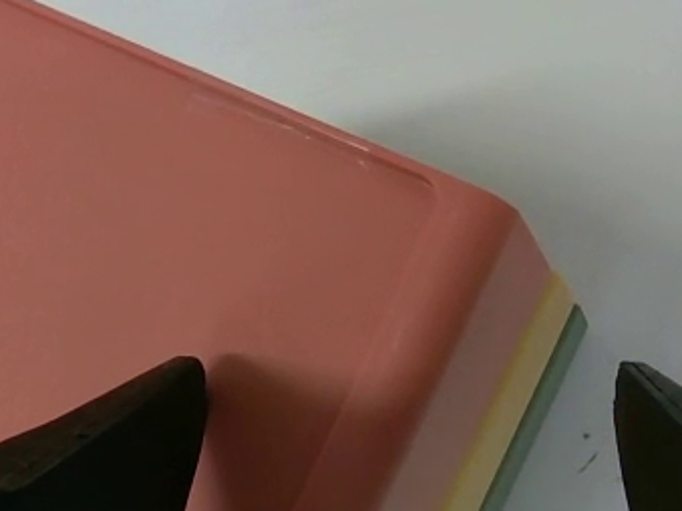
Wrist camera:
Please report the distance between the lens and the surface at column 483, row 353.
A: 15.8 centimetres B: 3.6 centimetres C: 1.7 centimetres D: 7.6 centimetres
A: 15.8 centimetres
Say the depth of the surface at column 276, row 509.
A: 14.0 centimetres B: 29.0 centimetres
A: 14.0 centimetres
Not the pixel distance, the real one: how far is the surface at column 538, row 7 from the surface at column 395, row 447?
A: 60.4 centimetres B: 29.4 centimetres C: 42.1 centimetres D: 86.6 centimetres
B: 29.4 centimetres
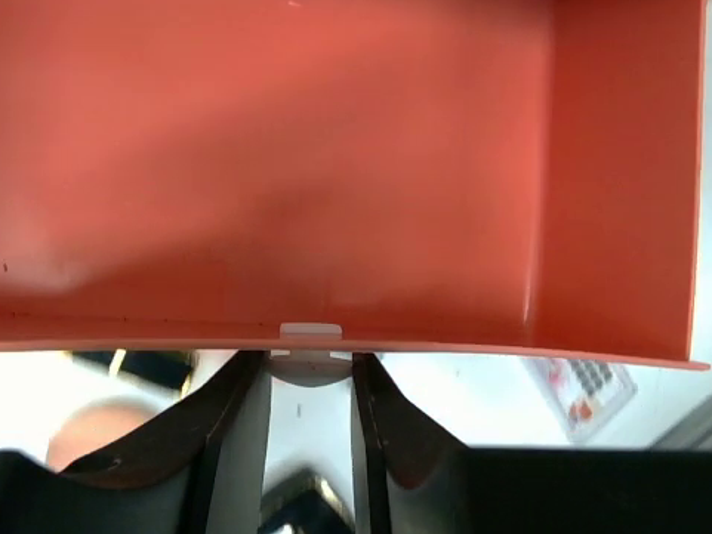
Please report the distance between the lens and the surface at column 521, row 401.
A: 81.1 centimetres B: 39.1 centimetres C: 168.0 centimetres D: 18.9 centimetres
B: 39.1 centimetres
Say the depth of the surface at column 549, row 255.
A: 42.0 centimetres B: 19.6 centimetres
B: 19.6 centimetres
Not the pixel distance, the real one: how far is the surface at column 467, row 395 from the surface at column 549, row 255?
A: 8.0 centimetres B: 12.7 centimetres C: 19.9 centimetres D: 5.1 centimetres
C: 19.9 centimetres
